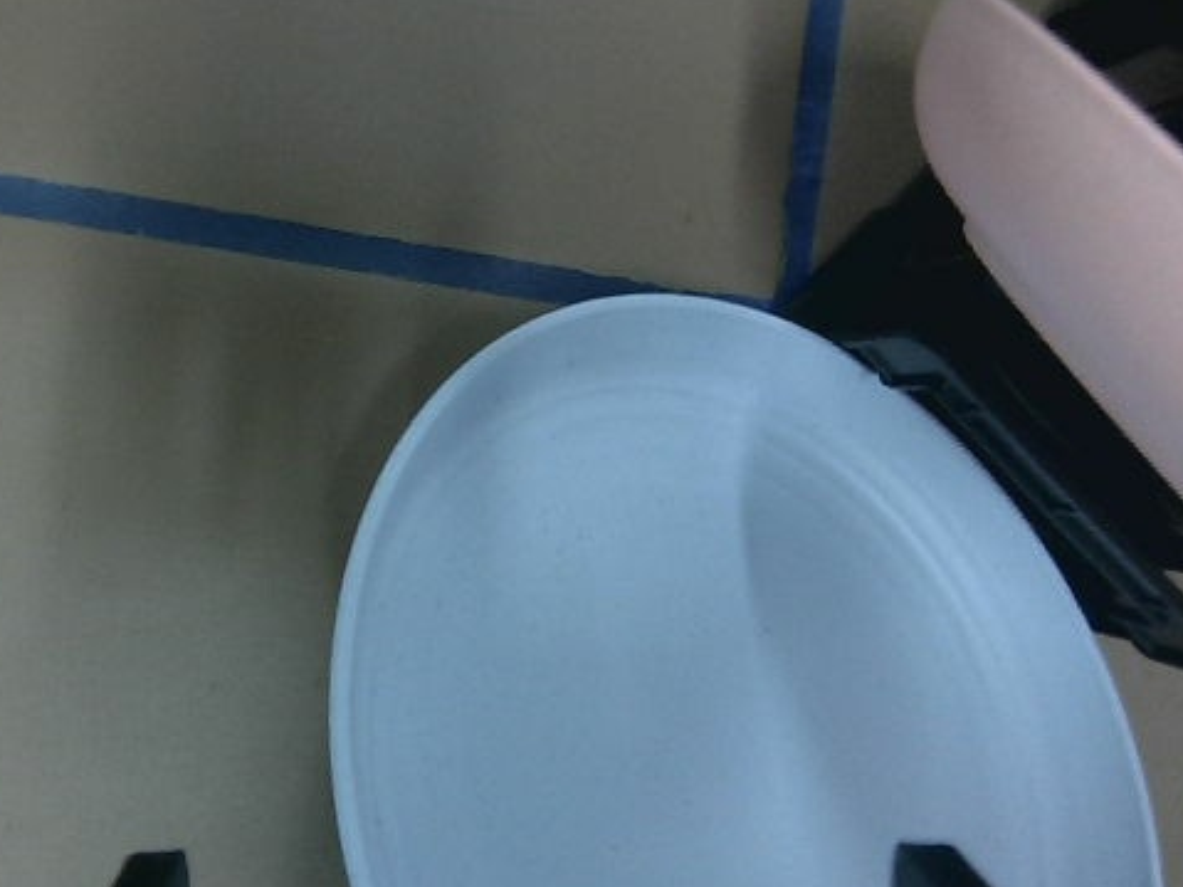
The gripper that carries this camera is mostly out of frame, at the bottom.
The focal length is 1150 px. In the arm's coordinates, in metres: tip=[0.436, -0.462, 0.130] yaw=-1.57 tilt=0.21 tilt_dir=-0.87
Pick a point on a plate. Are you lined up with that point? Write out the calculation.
Plate: at (697, 626)
Going straight down, the gripper lands at: (455, 761)
Offset right in the image ≈ 0.062 m
Offset up in the image ≈ 0.021 m
Image right, in the arm's axes = (cos(yaw), sin(yaw)) = (cos(-1.57), sin(-1.57)) = (0.001, -1.000)
Image up, in the arm's axes = (-sin(yaw), cos(yaw)) = (1.000, 0.001)
Move = offset right × image right + offset up × image up = 0.062 × (0.001, -1.000) + 0.021 × (1.000, 0.001) = (0.021, -0.062) m
Goal = tip + move = (0.436, -0.462) + (0.021, -0.062) = (0.457, -0.524) m
Distance to move = √(0.021² + (-0.062)²) = 0.065 m
Lined up (within 0.02 m)? 0.065 ≥ 0.02, so no
